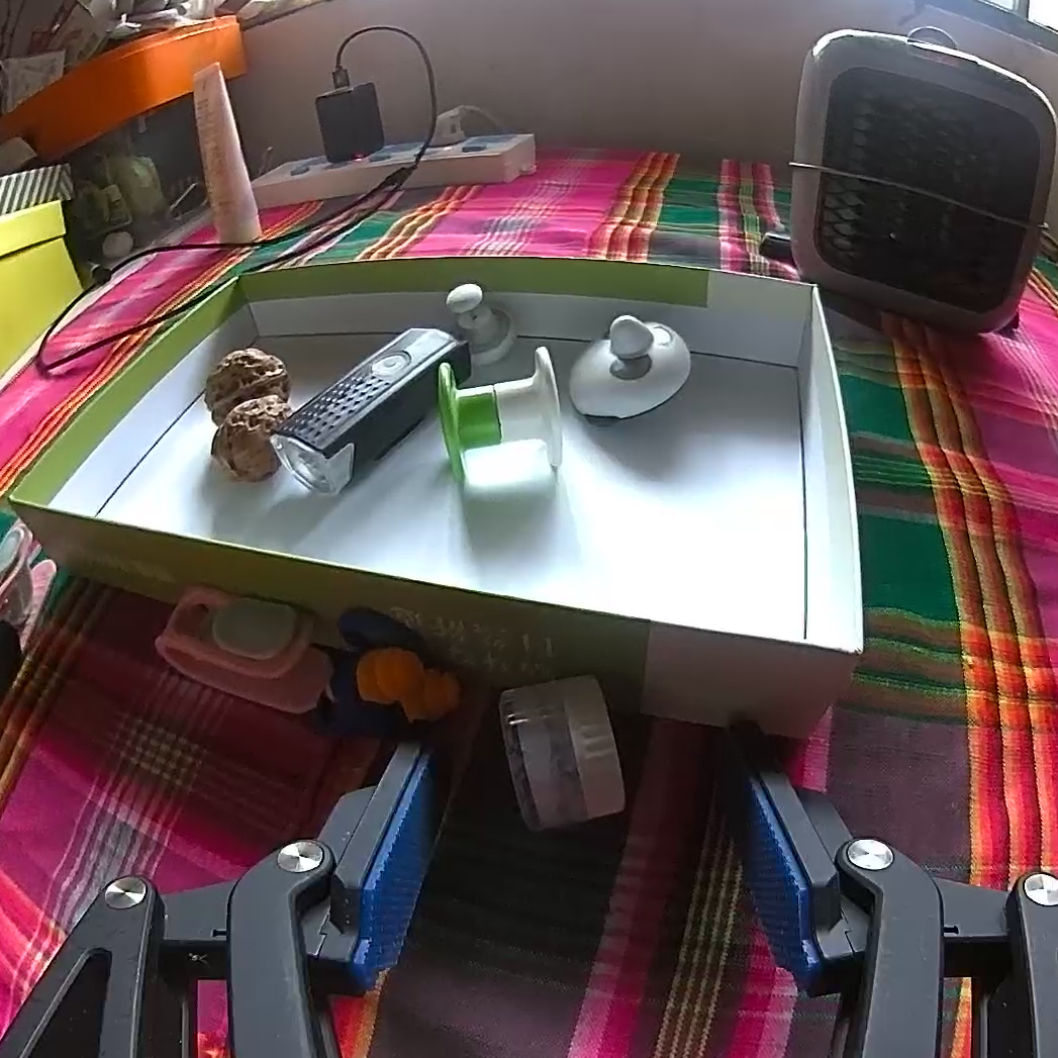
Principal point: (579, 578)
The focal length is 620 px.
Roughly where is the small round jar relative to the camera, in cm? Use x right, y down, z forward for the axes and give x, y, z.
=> (-0.2, 2.9, 10.1)
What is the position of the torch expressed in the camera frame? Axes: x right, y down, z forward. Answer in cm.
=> (-5.9, -4.9, 16.7)
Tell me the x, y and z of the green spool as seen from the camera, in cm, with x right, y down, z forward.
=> (-2.4, -4.4, 16.0)
